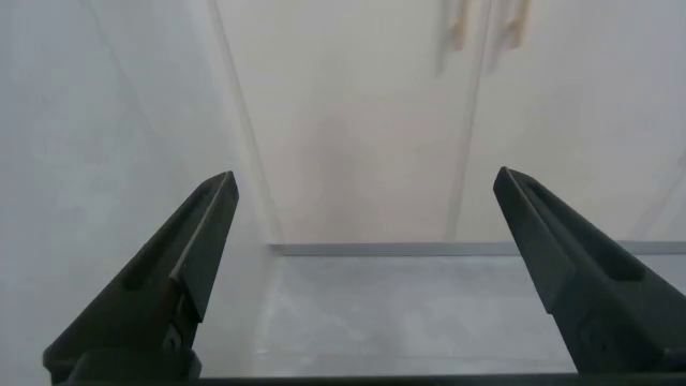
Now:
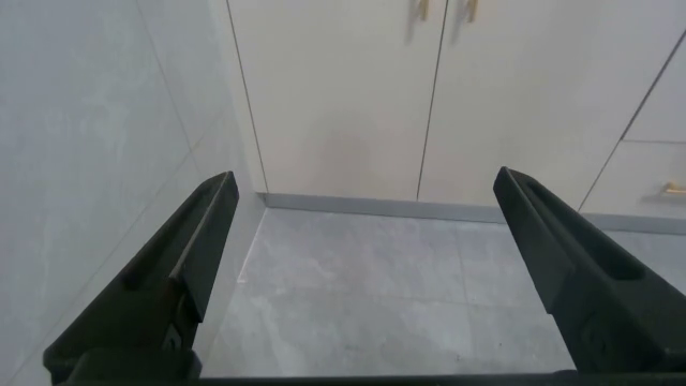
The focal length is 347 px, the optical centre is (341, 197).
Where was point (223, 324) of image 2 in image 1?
out of view
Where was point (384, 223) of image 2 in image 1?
[413, 265]
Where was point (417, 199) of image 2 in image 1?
[452, 240]
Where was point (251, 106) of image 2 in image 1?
[258, 155]
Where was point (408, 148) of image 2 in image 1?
[441, 187]
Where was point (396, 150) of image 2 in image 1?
[427, 190]
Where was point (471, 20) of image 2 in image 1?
[515, 46]
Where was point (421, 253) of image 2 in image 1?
[461, 299]
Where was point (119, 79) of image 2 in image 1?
[98, 163]
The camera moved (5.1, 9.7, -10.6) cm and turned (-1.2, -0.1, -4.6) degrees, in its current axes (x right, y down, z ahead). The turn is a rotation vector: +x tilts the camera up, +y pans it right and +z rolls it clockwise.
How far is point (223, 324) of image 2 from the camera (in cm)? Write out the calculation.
Same point in image 1: out of view, so can't triangulate
Depth by eye: about 79.0 cm
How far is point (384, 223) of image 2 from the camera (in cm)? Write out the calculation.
Same point in image 1: (413, 265)
Lens distortion: small
Without the rotation = (413, 265) rotated by (1.2, 0.1, 4.6) degrees = (408, 263)
Parallax in y = 263 - 223 = 40 px
Pixels from centre = 263 - 197 = 66 px
Depth = (focal length * move down - pixels from centre * move ahead) / parallax = (347 * 9.7 - 66 * (-10.6)) / 40 = (3365.9 - (-699.6)) / 40 = 4065.5 / 40 = 101.6 cm
